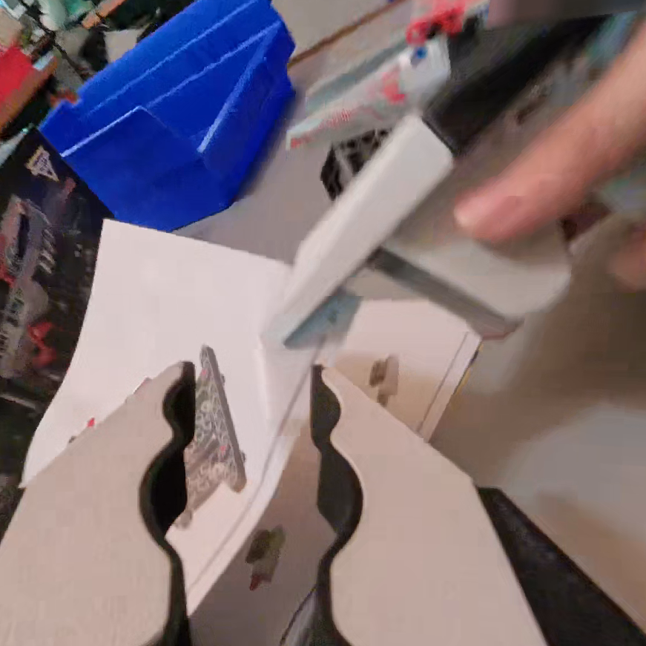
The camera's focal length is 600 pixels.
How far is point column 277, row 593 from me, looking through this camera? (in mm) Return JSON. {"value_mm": 216}
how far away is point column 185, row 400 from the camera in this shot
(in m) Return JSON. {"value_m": 0.122}
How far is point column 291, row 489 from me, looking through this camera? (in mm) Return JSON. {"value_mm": 248}
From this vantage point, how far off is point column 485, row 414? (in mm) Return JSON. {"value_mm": 237}
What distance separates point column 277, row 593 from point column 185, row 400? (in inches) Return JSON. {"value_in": 5.2}
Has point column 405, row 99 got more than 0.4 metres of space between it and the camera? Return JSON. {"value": false}
